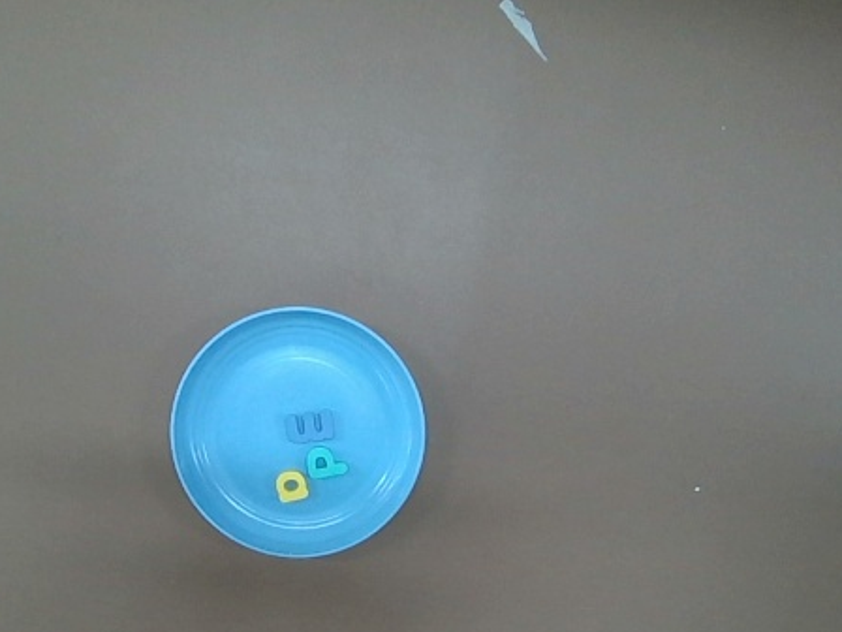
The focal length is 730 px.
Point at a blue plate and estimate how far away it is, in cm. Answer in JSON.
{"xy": [297, 414], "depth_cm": 58.6}
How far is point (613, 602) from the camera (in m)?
0.62
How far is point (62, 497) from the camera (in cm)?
59.9
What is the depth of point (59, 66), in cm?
54.8
